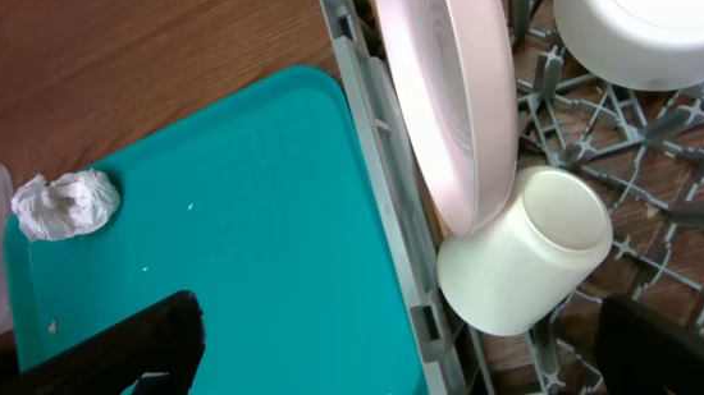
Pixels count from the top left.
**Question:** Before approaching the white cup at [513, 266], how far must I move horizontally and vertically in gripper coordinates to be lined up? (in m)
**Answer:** right 0.054 m; down 0.054 m

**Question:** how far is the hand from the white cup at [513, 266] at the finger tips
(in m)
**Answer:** 0.115 m

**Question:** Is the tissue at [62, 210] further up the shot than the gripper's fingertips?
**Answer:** yes

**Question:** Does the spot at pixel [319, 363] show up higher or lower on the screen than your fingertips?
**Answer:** lower

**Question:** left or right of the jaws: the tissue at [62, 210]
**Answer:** left

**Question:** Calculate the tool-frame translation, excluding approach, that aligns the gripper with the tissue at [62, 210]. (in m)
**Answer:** left 0.318 m; down 0.130 m

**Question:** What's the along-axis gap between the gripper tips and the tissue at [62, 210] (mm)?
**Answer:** 260 mm

